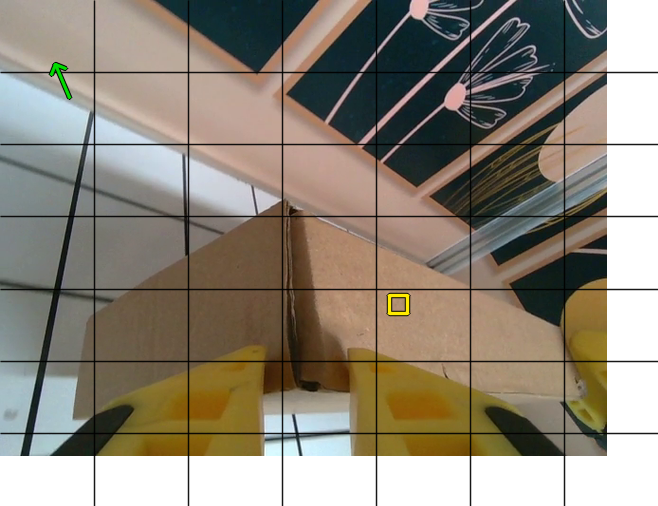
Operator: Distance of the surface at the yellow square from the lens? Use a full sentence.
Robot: From the viewpoint of this photo, the surface at the yellow square is 12.7 cm away.
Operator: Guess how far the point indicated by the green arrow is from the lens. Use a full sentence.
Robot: By my estimate, the point indicated by the green arrow is 35.3 cm from the camera.
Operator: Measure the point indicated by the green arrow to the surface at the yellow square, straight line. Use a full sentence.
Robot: The direct distance between the point indicated by the green arrow and the surface at the yellow square works out to 39.5 cm.
